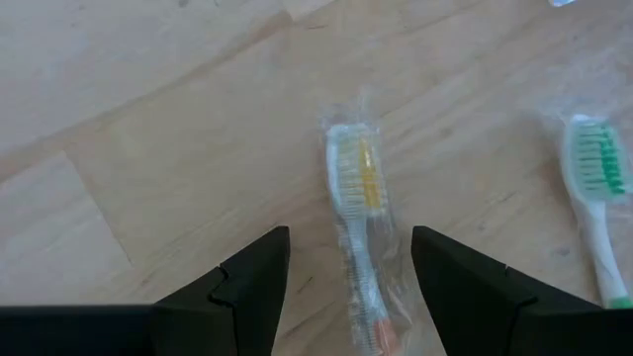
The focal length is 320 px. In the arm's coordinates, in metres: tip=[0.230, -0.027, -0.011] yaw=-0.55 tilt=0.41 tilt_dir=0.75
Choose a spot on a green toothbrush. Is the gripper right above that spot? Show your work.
Green toothbrush: pixel (593, 198)
Where the gripper would land: (346, 235)
Gap right in the image ~ 0.090 m
Gap up in the image ~ 0.013 m
Image right, in the arm's axes = (cos(yaw), sin(yaw)) = (cos(-0.55), sin(-0.55)) = (0.853, -0.523)
Image up, in the arm's axes = (-sin(yaw), cos(yaw)) = (0.523, 0.853)
Move = gap right * image right + gap up * image up = 0.090 * (0.853, -0.523) + 0.013 * (0.523, 0.853) = (0.084, -0.036) m
Target = tip + move = (0.230, -0.027) + (0.084, -0.036) = (0.314, -0.063) m
Length of the move = sqrt(0.084**2 + (-0.036)**2) = 0.091 m
Lined up (within 0.02 m)? 0.091 >= 0.02, so no
